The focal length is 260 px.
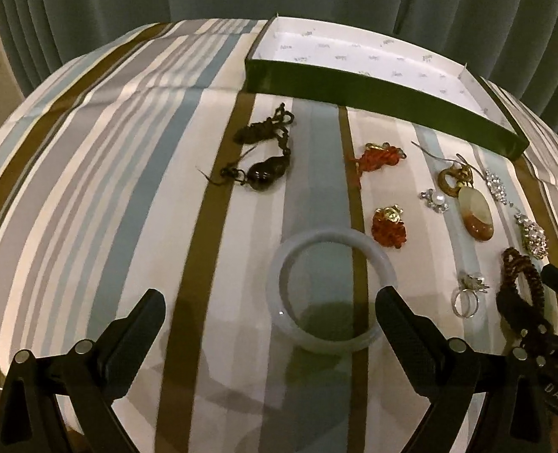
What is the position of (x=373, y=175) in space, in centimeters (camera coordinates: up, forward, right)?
(3.6, 17.3, 6.7)

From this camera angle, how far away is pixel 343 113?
8.18 inches

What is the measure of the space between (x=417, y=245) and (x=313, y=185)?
3.06 inches

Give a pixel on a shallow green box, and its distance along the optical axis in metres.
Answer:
(373, 82), 0.185 metres

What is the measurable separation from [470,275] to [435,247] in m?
0.035

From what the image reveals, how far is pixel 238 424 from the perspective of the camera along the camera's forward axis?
0.303ft

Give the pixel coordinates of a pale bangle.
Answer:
[331,289]

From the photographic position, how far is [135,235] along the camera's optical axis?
0.137m

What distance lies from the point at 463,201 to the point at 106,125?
0.310m

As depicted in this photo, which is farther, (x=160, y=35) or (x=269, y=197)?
(x=160, y=35)

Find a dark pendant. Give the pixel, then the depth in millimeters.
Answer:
(267,174), 151 millimeters

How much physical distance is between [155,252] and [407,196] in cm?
16.6

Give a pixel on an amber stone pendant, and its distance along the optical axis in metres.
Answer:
(476, 213), 0.153 metres

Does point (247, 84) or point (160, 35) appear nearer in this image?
point (247, 84)

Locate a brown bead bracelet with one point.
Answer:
(521, 274)

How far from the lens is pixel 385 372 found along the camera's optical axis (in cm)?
10.8

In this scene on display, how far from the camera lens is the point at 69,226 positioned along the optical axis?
5.31 inches

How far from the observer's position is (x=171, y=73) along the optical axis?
23.4 cm

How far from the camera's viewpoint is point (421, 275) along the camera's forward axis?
137mm

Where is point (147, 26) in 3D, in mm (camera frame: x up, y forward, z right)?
(427, 377, -279)

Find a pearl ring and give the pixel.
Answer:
[468,296]

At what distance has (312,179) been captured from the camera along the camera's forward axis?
167 millimetres

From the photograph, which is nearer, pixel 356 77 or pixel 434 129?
pixel 356 77
